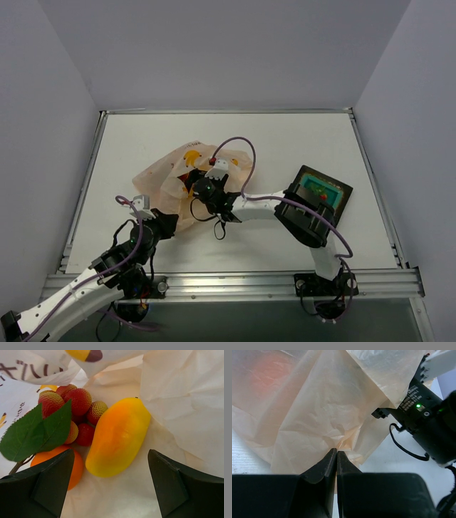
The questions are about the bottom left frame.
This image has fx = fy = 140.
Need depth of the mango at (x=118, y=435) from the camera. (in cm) It's roughly 16.4 cm from the lens.
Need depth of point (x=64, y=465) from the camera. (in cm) It's roughly 12.3 cm from the lens.
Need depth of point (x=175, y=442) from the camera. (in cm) It's roughly 17.7 cm from the lens.
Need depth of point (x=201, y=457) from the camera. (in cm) It's roughly 16.0 cm from the lens.
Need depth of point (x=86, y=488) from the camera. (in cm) It's roughly 22.6 cm from the lens.
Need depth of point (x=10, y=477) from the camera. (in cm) It's roughly 7.4 cm from the lens.
